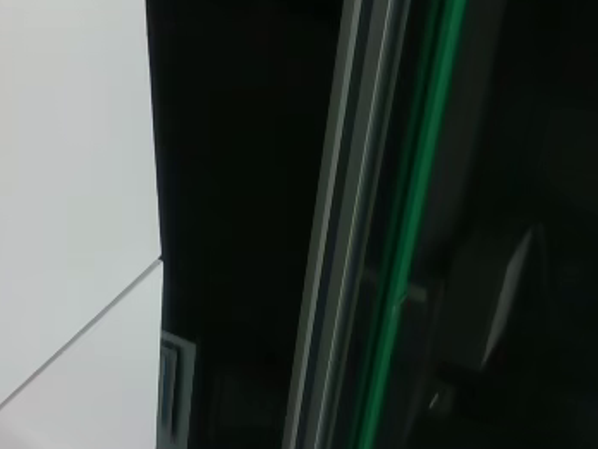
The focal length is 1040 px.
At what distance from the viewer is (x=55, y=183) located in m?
0.696

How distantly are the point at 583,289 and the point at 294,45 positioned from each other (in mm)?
784

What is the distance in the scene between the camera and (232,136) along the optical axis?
2199 mm

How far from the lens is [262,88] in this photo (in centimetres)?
211.7

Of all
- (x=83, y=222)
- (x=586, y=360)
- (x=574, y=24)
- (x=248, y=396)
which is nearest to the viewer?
(x=83, y=222)

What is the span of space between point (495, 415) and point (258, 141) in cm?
86.3

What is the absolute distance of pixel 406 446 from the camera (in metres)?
2.594

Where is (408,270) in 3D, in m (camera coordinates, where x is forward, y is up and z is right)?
(2.329, -0.104, 0.244)

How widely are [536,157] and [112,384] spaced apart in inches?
54.73

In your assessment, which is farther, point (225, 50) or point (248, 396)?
point (248, 396)

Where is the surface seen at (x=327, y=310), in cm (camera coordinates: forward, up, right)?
(232.6, -19.2, 6.3)

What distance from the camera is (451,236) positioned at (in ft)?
7.353

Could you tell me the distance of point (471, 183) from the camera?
216.3cm

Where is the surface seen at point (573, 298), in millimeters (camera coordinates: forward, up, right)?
(2197, -156, 580)

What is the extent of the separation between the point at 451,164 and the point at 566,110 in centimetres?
26.2

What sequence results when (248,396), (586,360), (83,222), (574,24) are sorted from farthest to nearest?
(248,396)
(586,360)
(574,24)
(83,222)

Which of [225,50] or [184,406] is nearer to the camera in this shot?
[225,50]

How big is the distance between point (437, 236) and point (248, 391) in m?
0.674

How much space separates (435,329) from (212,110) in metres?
0.708

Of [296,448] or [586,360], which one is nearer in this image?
[586,360]

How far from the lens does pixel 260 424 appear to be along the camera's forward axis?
2648 millimetres

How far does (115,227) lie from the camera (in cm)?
79.3

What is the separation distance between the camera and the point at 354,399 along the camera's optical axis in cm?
254.0
